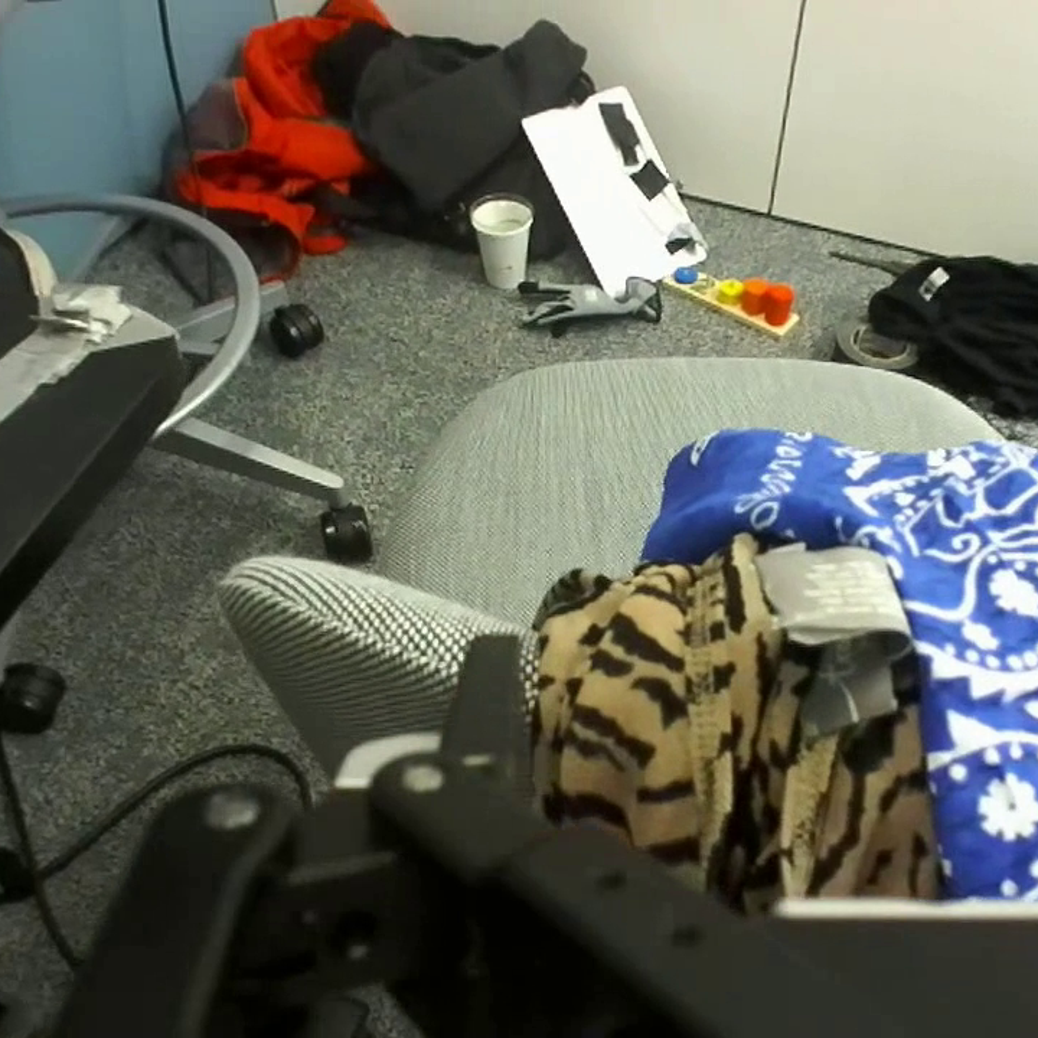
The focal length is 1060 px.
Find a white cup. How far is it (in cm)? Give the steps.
Pixel: (498, 214)
Edge pixels: (501, 195), (501, 287)
Apparent span = 287 - 195 = 92 px
True span ≈ 14.4 cm
Distance = focal length * true span / apparent span = 1060 * 14.4 / 92 = 165.9 cm
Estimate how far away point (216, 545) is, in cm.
128.7
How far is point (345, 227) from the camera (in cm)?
172.8
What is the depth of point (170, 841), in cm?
10.2
